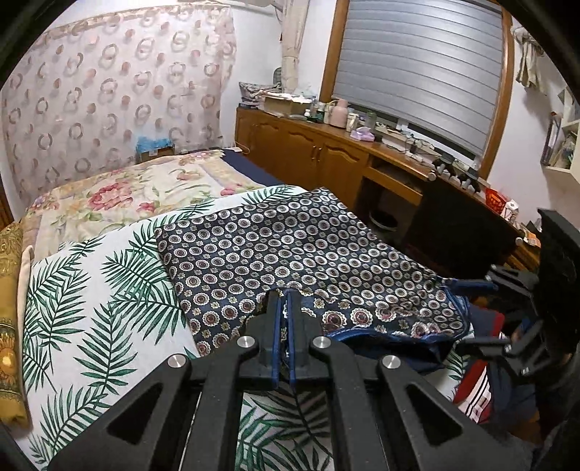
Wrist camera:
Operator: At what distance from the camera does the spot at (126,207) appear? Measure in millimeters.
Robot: 763 mm.
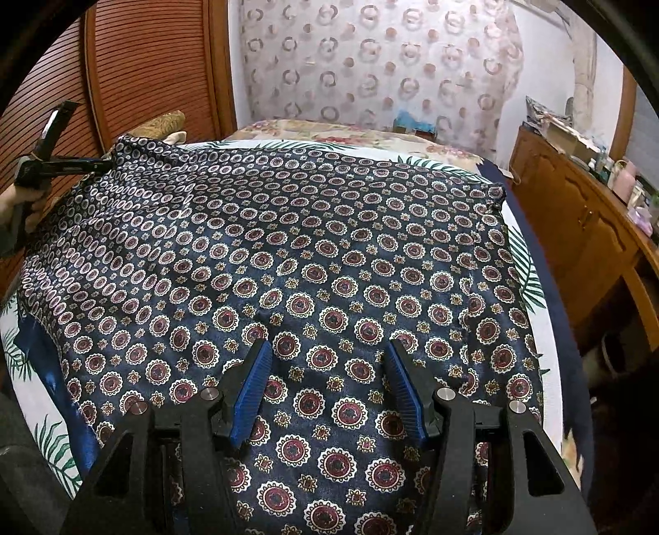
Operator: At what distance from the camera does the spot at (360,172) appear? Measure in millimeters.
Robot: 240 mm.
